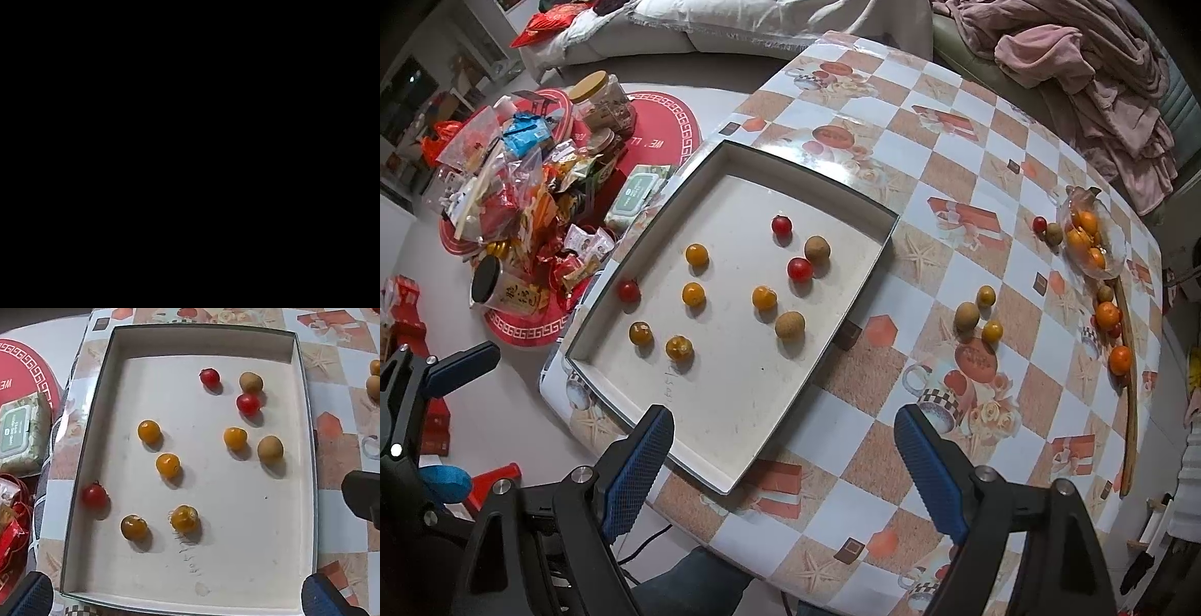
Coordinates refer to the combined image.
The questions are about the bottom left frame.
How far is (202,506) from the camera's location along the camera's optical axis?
0.888ft

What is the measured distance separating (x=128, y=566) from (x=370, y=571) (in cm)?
23.5

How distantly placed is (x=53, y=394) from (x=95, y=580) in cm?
44.7

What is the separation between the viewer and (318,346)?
340 millimetres

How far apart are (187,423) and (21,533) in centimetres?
32.9

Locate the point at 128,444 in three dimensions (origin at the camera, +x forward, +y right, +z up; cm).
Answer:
(29.8, -6.2, 1.8)

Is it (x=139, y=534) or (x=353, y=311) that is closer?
(x=139, y=534)

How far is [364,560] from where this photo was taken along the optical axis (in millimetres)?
249

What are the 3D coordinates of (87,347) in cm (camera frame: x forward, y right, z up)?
(35.7, -13.0, 15.1)

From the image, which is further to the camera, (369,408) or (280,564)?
(369,408)

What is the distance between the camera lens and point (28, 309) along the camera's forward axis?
1.182 metres

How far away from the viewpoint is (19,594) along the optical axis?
8.3 centimetres

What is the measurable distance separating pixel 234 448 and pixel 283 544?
0.100 metres

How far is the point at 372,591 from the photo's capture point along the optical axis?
0.236m

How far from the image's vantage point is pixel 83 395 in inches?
12.98

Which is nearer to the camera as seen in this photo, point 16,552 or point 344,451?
point 344,451

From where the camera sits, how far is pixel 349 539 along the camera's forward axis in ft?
0.845
